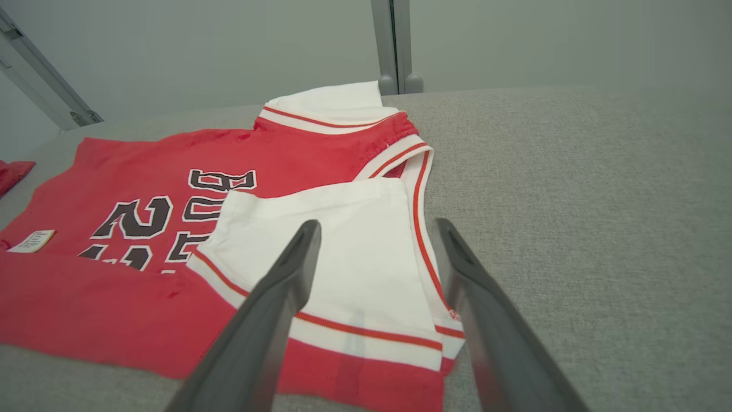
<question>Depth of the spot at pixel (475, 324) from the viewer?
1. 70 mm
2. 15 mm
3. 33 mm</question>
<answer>1.</answer>
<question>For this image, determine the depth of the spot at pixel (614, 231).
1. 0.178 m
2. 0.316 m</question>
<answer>1.</answer>
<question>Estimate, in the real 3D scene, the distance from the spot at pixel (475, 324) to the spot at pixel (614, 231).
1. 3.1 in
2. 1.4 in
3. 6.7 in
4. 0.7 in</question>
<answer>3.</answer>
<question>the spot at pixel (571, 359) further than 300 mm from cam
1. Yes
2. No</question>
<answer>2.</answer>
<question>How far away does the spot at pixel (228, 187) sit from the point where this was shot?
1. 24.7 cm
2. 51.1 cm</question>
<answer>1.</answer>
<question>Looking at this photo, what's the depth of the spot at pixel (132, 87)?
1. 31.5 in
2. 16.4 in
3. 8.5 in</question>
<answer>1.</answer>
